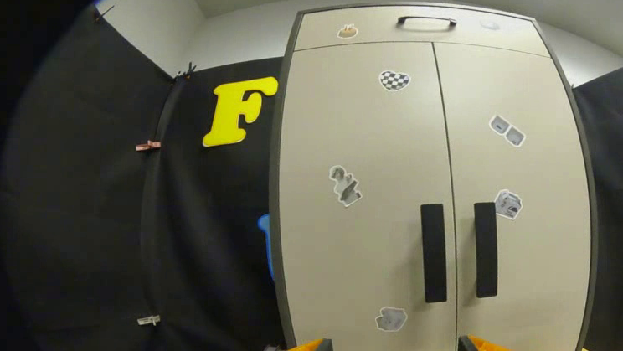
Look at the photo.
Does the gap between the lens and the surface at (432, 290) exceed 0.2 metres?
Yes
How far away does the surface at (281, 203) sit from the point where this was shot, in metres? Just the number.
0.407
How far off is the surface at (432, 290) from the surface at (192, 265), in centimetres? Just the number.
88.7
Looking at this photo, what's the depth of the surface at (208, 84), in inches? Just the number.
43.9
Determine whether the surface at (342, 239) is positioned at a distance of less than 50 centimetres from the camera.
Yes
